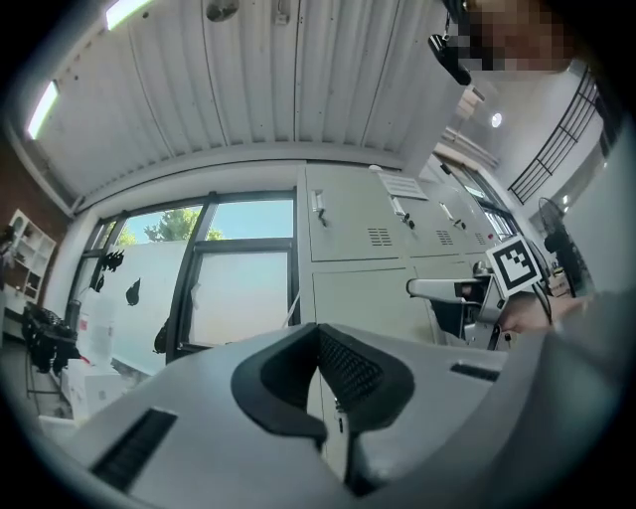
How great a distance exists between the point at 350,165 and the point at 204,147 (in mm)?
1596

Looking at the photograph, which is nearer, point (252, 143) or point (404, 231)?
point (404, 231)

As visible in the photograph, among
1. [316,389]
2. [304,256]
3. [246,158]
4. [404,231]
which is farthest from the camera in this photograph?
[246,158]

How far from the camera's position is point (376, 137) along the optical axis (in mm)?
1346

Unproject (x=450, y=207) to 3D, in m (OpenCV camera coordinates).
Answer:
(0.636, -0.220, 0.564)

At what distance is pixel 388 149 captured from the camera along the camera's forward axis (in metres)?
1.473

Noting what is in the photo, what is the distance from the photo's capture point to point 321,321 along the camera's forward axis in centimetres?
30.0

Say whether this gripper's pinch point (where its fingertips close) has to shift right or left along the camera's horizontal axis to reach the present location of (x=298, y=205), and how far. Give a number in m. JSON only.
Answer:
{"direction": "left", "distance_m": 0.066}

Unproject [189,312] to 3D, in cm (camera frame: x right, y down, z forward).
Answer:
(-94.3, 43.9, 87.4)

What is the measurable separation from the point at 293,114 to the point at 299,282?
157.1cm

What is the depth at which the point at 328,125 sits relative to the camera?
123.7cm

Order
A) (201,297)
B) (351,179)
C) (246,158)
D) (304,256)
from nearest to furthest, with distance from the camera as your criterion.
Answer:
(304,256)
(351,179)
(201,297)
(246,158)

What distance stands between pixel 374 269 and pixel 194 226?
60.45 inches

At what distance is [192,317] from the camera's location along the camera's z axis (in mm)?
873

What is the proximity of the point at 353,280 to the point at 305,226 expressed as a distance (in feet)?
0.645

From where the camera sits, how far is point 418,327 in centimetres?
30.4

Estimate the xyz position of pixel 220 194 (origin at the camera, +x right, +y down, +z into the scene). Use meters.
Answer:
(-1.073, -0.654, 1.440)

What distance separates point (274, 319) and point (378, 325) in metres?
0.821

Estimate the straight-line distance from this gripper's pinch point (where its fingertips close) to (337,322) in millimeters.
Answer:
216

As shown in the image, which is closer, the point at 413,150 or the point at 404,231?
the point at 404,231

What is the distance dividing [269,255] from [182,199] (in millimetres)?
1383

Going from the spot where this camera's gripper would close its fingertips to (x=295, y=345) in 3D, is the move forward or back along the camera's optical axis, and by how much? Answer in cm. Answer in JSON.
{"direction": "back", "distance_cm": 2.8}

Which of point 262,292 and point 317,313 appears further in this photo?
point 262,292

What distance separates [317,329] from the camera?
10.0 centimetres

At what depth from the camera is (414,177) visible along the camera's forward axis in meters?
0.639

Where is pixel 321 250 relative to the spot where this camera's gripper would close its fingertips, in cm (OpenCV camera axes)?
(0.3, -6.2, 27.4)

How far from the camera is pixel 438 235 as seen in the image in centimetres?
45.9
